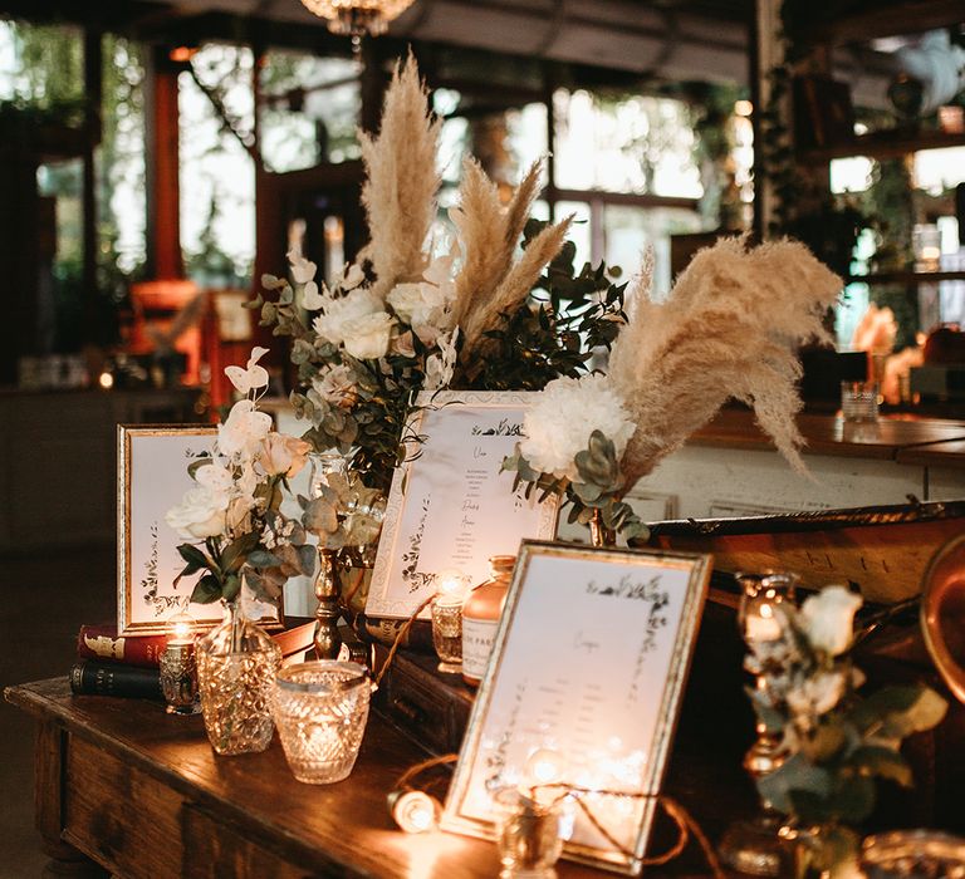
[request] Would the gold vase at [238, 683] go between two walls 0.1 m apart? True or false?
[reply] true
[request] How far does the mercury glass candle holder at [765, 750] lie from the point of view of this shot? (in meters)
[reply] roughly 1.42 m
[request] the dried flower arrangement at [434, 295] broader than 0.2 m
True or false?
[reply] true
[request] Compute the depth of the dried flower arrangement at [434, 295] in camera coordinates. (in meters)
[reply] roughly 1.84 m
[request] Based on this photo, what's the distance between the red hardcover book at [155, 644] and the mercury glass candle holder at [765, 750]? (in meters)
[reply] roughly 0.67 m
